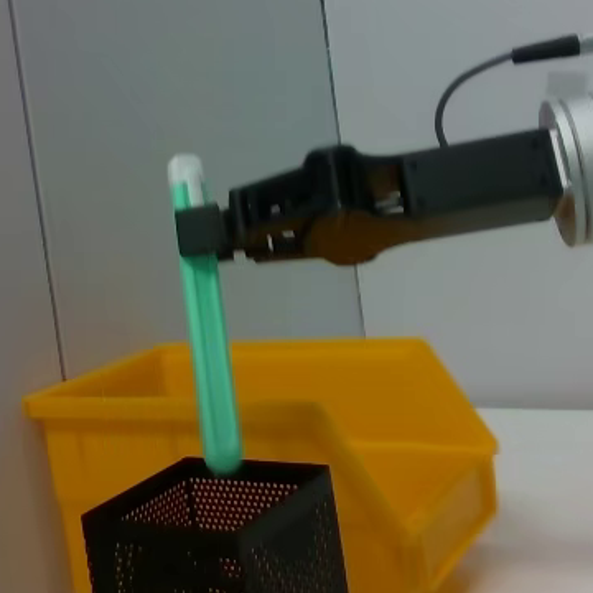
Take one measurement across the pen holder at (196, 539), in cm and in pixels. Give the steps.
Physical size ~ 9.8 cm
Opposite edges: (84, 535), (338, 535)
Size in the image = 338 - 84 = 254 px
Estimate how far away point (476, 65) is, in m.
0.839
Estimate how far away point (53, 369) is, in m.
0.579
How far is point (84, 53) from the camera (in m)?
0.625
